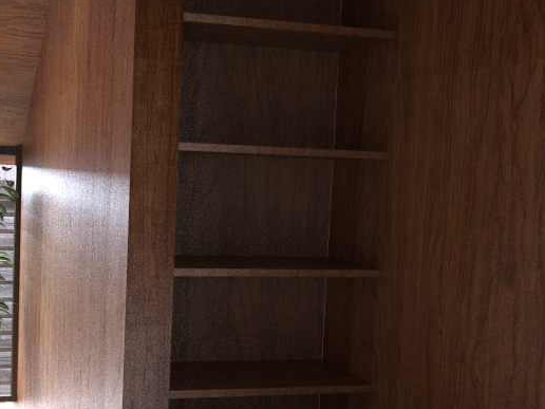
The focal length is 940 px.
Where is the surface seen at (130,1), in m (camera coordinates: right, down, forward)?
(-0.42, -0.60, 2.80)

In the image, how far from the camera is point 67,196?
3859mm

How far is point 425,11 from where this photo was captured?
9.43ft

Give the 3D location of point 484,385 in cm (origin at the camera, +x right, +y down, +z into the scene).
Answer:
(56, 48, 251)

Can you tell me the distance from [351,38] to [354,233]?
657 mm

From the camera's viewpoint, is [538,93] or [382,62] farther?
[382,62]

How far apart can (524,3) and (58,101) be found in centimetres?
232

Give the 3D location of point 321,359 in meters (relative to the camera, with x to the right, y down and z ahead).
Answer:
(0.18, 0.57, 3.44)

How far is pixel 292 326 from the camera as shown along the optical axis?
341 centimetres

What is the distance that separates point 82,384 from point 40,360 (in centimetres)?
123

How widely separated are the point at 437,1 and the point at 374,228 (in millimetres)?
747

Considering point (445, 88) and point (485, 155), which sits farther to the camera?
point (445, 88)

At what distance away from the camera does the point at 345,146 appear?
334cm

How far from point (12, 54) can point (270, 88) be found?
199 cm

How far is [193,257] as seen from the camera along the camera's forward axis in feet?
10.4

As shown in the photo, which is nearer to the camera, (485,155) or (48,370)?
(485,155)

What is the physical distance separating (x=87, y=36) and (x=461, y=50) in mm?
1461

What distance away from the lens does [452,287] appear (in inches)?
105

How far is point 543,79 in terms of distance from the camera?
2.34 metres

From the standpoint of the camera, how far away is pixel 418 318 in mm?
2833

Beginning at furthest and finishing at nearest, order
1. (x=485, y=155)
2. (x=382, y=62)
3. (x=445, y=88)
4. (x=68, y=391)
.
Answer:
(x=68, y=391), (x=382, y=62), (x=445, y=88), (x=485, y=155)

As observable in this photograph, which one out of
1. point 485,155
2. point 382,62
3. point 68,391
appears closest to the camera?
point 485,155

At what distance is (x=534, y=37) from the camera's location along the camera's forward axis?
2382 millimetres
